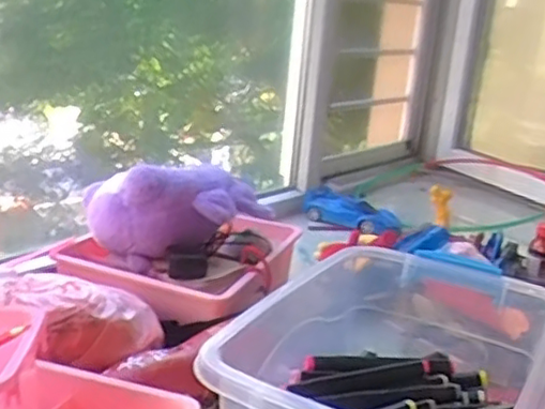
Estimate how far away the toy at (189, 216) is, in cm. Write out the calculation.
Opposite edges: (98, 243), (243, 181)
Physical size: about 19.9 cm
Size in pixels = sqrt((243 - 98)^2 + (243 - 181)^2) = 158 px
Focal length: about 700 px
Distance from the camera = focal length * physical size / size in pixels = 700 * 19.9 / 158 = 88.2 cm
